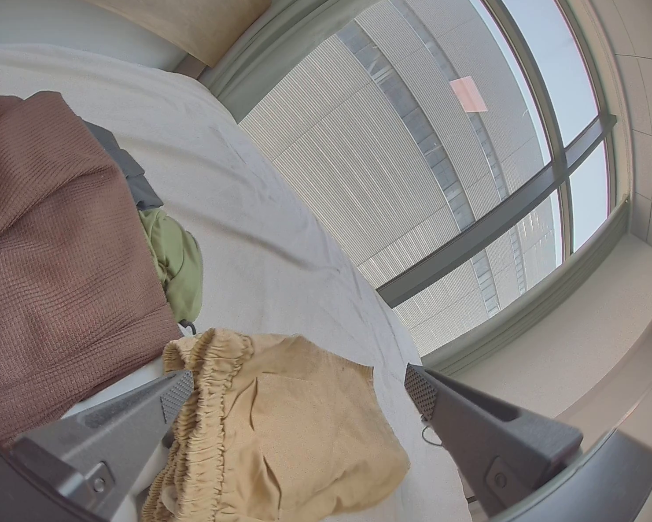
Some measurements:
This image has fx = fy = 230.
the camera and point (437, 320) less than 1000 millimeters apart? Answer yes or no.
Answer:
No.
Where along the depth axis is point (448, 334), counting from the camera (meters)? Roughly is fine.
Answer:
1.66 meters.
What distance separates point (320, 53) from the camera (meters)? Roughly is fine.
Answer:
0.83 meters.
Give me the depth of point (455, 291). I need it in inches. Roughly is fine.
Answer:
59 inches.
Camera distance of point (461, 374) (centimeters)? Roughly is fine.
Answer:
168 centimeters.
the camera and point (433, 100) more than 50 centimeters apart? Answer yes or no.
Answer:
Yes.
